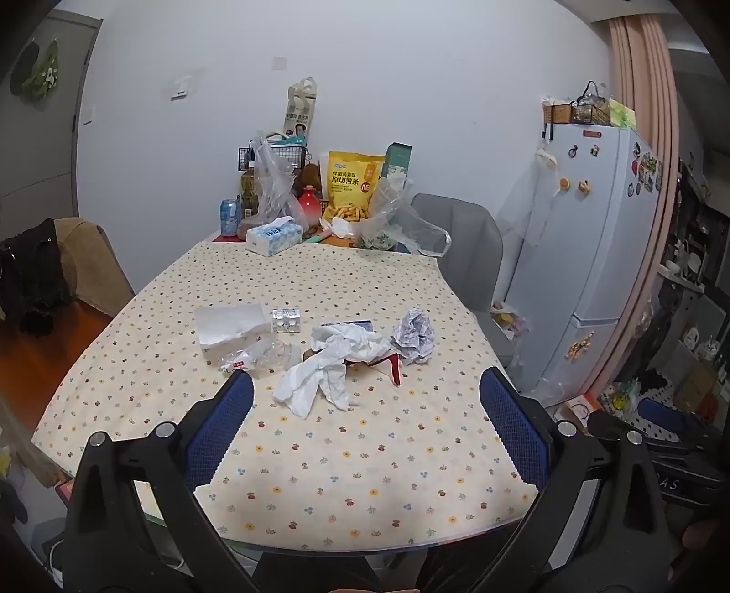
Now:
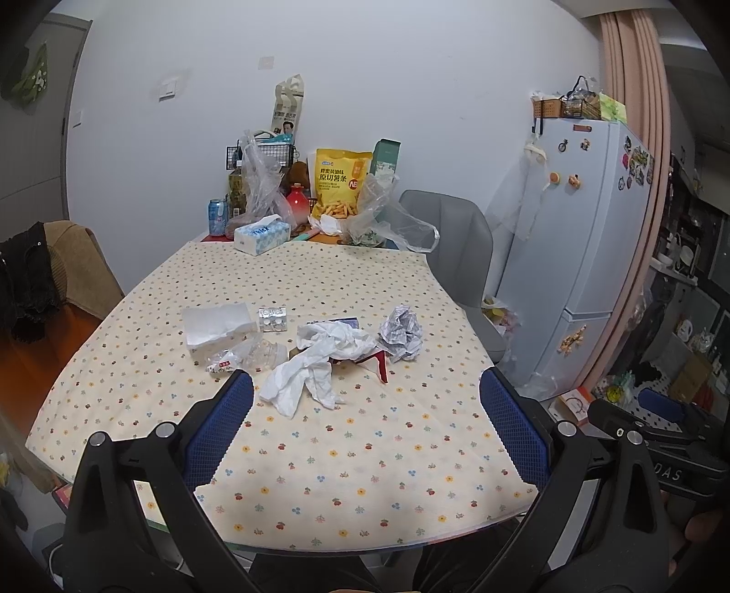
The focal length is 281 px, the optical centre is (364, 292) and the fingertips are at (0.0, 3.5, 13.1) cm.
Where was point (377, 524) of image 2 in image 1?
[388, 524]
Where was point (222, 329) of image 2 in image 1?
[236, 329]
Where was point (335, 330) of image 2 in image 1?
[350, 333]
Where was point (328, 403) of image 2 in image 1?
[341, 404]
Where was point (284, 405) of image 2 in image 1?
[297, 406]
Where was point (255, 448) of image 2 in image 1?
[268, 448]
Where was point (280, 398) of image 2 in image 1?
[294, 398]
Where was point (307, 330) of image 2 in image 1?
[321, 332]
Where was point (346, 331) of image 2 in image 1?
[361, 333]
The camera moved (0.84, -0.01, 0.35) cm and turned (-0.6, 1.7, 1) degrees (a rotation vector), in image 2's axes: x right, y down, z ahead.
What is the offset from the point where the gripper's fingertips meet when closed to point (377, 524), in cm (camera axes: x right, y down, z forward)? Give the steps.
In image 1: (388, 524)
Lens distortion: too large to triangulate
Depth ≈ 18.1 cm
Right of the camera ≈ 1.1 cm
Down from the camera ≈ 20.0 cm
Offset = (right, down, depth) − fingertips = (1.1, 20.0, 18.1) − (0.0, 3.5, 13.1) = (1.1, 16.5, 5.0) cm
Between the fingers? no
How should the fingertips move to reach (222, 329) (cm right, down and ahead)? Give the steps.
In image 1: (236, 329)
Lens distortion: too large to triangulate
Depth ≈ 30.4 cm
Right of the camera ≈ -17.0 cm
Down from the camera ≈ 4.4 cm
Offset = (right, down, depth) − fingertips = (-17.0, 4.4, 30.4) − (0.0, 3.5, 13.1) = (-17.0, 0.9, 17.3) cm
Between the fingers? no
